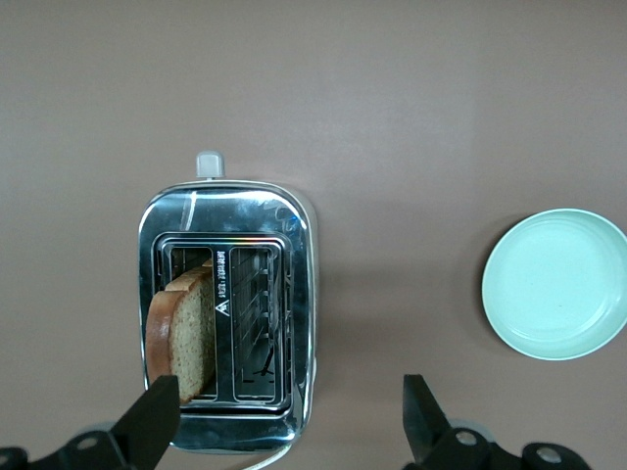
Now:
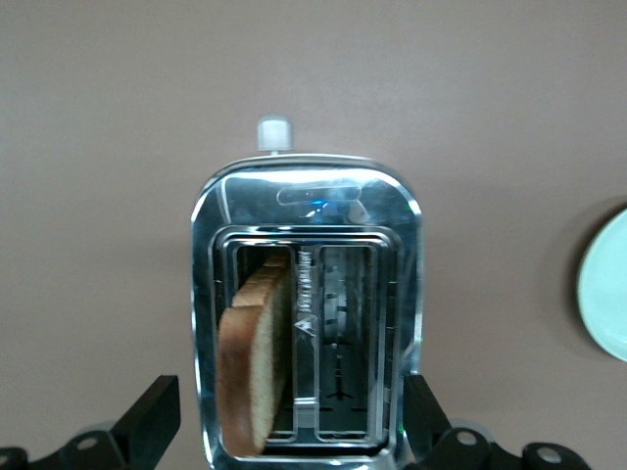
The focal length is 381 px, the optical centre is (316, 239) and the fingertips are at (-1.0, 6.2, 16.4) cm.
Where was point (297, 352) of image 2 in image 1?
[216, 329]
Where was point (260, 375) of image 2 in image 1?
[184, 343]
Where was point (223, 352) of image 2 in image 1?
[150, 322]
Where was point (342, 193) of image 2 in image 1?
[246, 208]
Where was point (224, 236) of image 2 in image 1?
[163, 240]
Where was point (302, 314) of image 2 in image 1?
[220, 299]
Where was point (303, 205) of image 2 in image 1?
[218, 217]
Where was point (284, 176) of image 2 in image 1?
[205, 196]
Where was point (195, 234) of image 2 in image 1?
[141, 238]
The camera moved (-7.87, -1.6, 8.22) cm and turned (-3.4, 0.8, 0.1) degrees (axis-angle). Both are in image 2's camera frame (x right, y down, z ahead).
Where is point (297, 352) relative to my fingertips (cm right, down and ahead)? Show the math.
Same point in image 1: (216, 329)
Lens distortion: small
With the camera's turn undone = (216, 329) rotated by (3.4, -0.8, -0.1) degrees = (212, 306)
Shift in x = 212 - 297 = -85 px
Pixels from centre = 212 - 316 = -104 px
Depth = (focal length * move right - pixels from centre * move ahead) / shift = (381 * (-7.87) - (-104) * 8.22) / (-85) = (-2998.47 - (-854.88)) / (-85) = -2143.59 / (-85) = 25.2 cm
Right of the camera = (x - centre x) * depth / focal length = (297 - 316) * 25.2 / 381 = -1.3 cm
Down from the camera = (y - centre y) * depth / focal length = (352 - 239) * 25.2 / 381 = 7.5 cm
Offset = (right, down, depth) - fingertips = (-1.3, 7.5, 25.2) - (-1.0, 6.2, 16.4) = (-0.3, 1.3, 8.8) cm
Between the fingers? no
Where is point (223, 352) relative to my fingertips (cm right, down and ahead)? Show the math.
Same point in image 1: (150, 322)
Lens distortion: small
With the camera's turn undone = (150, 322) rotated by (3.4, -0.8, -0.1) degrees = (146, 299)
Shift in x = 146 - 223 = -77 px
Pixels from centre = 146 - 316 = -170 px
Depth = (focal length * move right - pixels from centre * move ahead) / shift = (381 * (-7.87) - (-170) * 8.22) / (-77) = (-2998.47 - (-1397.4)) / (-77) = -1601.07 / (-77) = 20.8 cm
Right of the camera = (x - centre x) * depth / focal length = (223 - 316) * 20.8 / 381 = -5.1 cm
Down from the camera = (y - centre y) * depth / focal length = (352 - 239) * 20.8 / 381 = 6.2 cm
Offset = (right, down, depth) - fingertips = (-5.1, 6.2, 20.8) - (-1.0, 6.2, 16.4) = (-4.1, 0.0, 4.4) cm
Between the fingers? no
